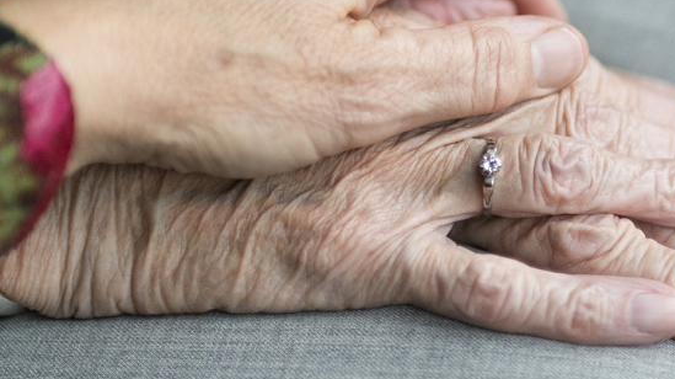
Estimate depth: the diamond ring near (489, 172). 11.5 inches.
